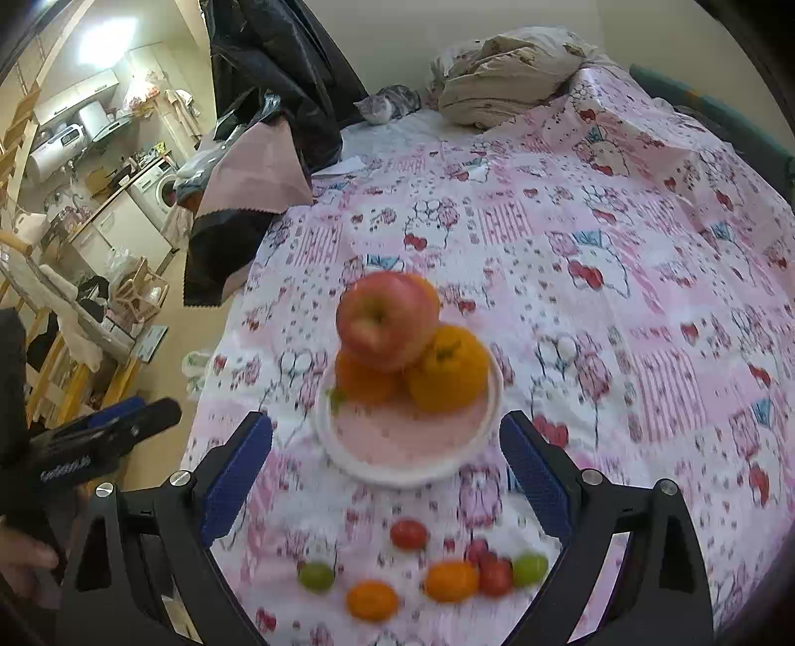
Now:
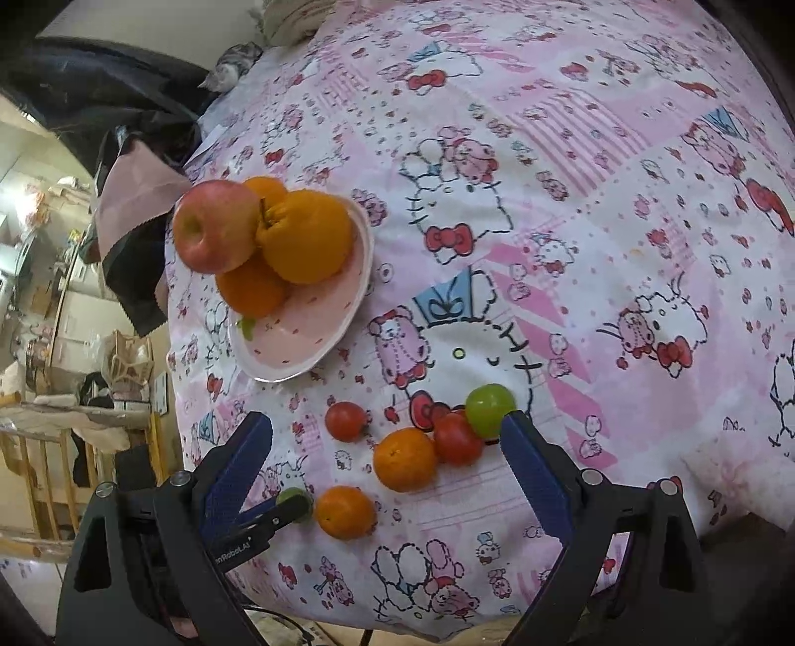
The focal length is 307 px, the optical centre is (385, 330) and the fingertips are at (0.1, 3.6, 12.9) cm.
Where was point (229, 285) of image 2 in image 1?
[356, 368]
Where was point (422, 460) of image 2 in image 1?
[463, 585]
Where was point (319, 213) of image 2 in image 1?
[477, 368]
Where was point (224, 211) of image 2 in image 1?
[415, 329]
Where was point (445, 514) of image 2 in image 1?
[459, 626]
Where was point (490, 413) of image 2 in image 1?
[531, 571]
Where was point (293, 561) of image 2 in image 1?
[283, 614]
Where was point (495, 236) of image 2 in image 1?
[583, 450]
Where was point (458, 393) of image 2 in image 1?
[509, 549]
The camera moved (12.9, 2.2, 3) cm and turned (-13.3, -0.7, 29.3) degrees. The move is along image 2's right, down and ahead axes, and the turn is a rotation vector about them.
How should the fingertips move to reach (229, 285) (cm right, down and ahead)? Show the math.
In image 1: (356, 368)
Lens distortion: too large to triangulate
Depth by eye ~ 26.3 cm
Right of the camera ~ -14.8 cm
Down from the camera ~ -4.2 cm
From the fingertips = (right, down, depth) - fingertips = (-14.8, -4.2, 26.3) - (0.1, 3.6, 12.9) = (-14.9, -7.8, 13.4) cm
If I closed now, would that point be between the fingertips? no
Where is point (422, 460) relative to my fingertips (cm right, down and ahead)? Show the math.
In image 1: (463, 585)
Lens distortion: too large to triangulate
Depth by eye ~ 17.8 cm
Right of the camera ~ 2.3 cm
Down from the camera ~ 8.1 cm
From the fingertips = (right, down, depth) - fingertips = (2.3, 8.1, 17.8) - (0.1, 3.6, 12.9) = (2.2, 4.5, 4.9) cm
If I closed now, would that point be between the fingertips? no
